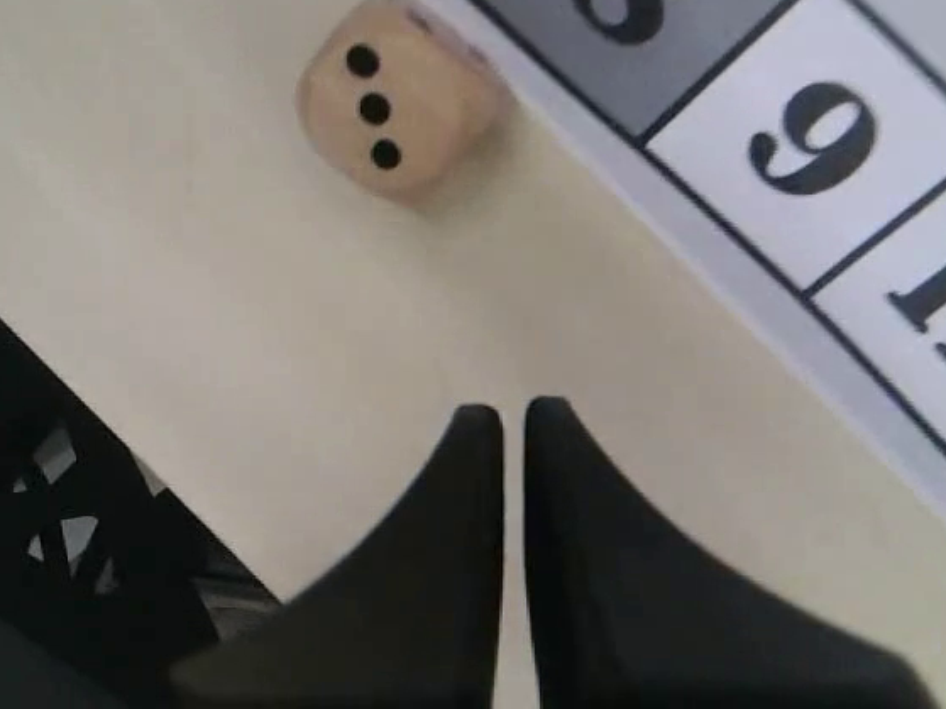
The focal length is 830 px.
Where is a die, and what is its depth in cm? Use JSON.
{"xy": [396, 98], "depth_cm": 14.2}
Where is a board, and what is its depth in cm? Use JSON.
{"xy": [787, 82], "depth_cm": 15.9}
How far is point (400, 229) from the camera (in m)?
0.177
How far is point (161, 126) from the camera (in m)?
0.176
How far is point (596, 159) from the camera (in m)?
0.168
